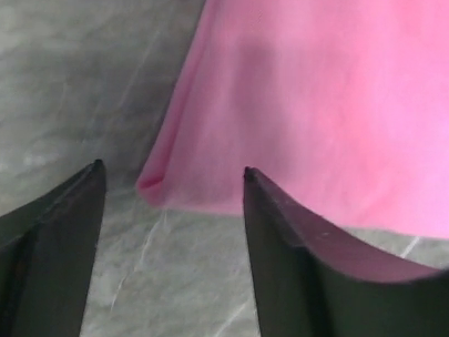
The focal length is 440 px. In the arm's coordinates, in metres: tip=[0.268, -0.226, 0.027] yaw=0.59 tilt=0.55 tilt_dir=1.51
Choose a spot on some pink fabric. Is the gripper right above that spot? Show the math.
Pink fabric: pixel (365, 65)
Going straight down, the gripper lands at: (160, 153)
Offset right in the picture: about 0.080 m
Offset up in the picture: about 0.028 m
Picture right, in the arm's axes = (cos(yaw), sin(yaw)) = (cos(0.59), sin(0.59)) = (0.831, 0.556)
Picture up, in the arm's axes = (-sin(yaw), cos(yaw)) = (-0.556, 0.831)
Move = offset right * picture right + offset up * picture up = 0.080 * (0.831, 0.556) + 0.028 * (-0.556, 0.831) = (0.051, 0.068) m
Target = tip + move = (0.268, -0.226) + (0.051, 0.068) = (0.319, -0.158) m
Length of the move = sqrt(0.051^2 + 0.068^2) = 0.085 m
Lined up (within 0.02 m)? 0.085 >= 0.02, so no
